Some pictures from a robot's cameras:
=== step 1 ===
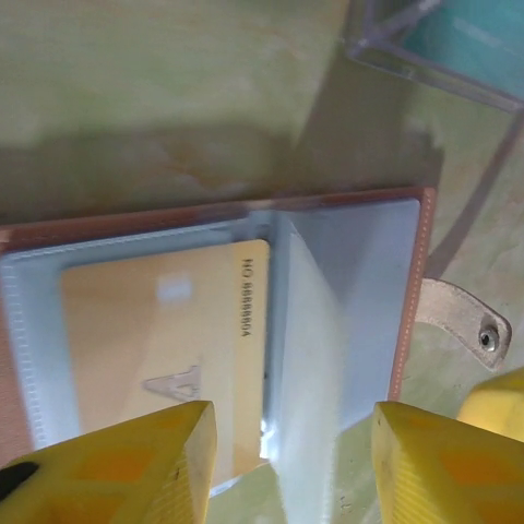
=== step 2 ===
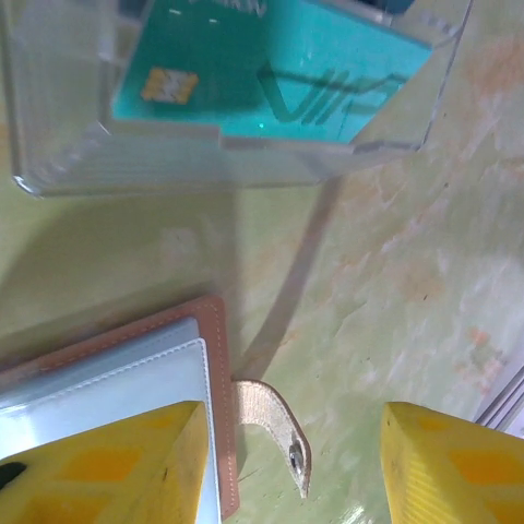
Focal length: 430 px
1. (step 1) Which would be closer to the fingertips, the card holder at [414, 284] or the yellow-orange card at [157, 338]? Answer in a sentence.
The answer is the yellow-orange card.
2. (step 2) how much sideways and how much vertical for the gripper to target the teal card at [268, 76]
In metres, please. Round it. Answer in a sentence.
You'd go 0.01 metres to the left and 0.06 metres up.
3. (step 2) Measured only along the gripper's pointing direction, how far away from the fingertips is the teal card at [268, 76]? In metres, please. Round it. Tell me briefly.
0.04 metres in the pointing direction.
